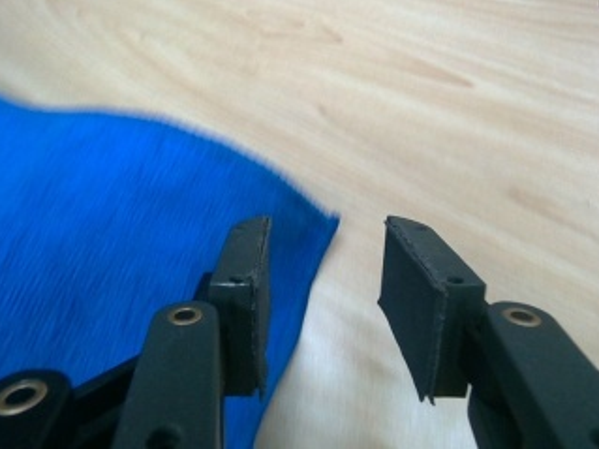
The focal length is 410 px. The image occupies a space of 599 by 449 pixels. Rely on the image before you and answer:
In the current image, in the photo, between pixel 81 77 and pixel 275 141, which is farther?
pixel 81 77

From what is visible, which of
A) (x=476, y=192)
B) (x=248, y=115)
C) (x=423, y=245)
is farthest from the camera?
(x=248, y=115)

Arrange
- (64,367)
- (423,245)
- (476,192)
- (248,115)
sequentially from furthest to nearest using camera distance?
(248,115) → (476,192) → (64,367) → (423,245)

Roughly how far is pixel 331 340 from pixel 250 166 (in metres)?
0.08

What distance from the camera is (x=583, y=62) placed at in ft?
0.67

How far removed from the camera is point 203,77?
209 mm

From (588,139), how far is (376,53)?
0.350 ft

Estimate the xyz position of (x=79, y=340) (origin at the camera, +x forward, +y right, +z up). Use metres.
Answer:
(0.139, -0.076, -0.040)

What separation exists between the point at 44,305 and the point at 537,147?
0.687 feet

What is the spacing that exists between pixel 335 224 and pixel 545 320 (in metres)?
0.10

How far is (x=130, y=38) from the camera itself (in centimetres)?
22.8

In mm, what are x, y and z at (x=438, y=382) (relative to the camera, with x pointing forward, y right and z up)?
(77, 26, -30)

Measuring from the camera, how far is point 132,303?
0.14 meters

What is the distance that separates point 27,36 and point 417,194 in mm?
239

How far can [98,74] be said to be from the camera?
21.4 centimetres

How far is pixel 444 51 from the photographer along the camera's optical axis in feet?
0.70

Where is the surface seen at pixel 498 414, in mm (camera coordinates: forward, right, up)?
(65, 31, -30)

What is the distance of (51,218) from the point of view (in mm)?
164

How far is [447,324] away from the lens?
7.4 cm

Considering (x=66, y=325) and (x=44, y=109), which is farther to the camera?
(x=44, y=109)

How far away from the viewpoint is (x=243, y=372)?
0.08 meters

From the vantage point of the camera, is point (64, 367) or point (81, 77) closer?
point (64, 367)

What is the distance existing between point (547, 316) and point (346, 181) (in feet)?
0.36
